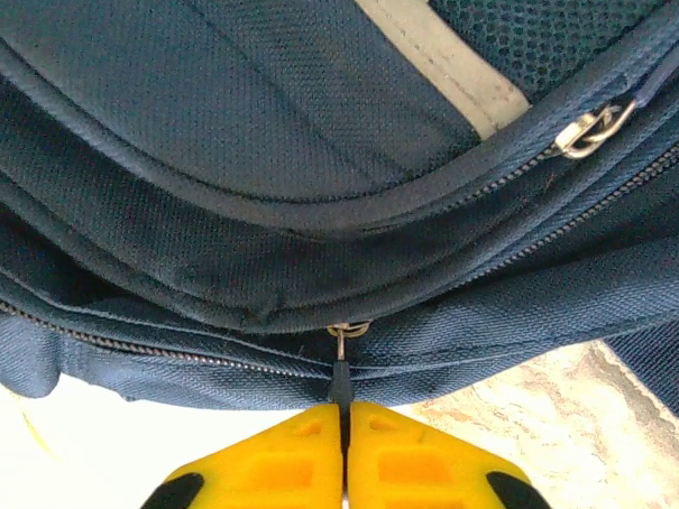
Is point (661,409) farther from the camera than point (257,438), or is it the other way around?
Point (661,409) is the more distant one.
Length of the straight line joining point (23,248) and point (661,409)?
Close to 7.5 inches.
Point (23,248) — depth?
About 3.7 inches from the camera.
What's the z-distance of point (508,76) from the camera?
Its depth is about 3.0 inches.
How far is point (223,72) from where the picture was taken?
Maybe 3.5 inches.
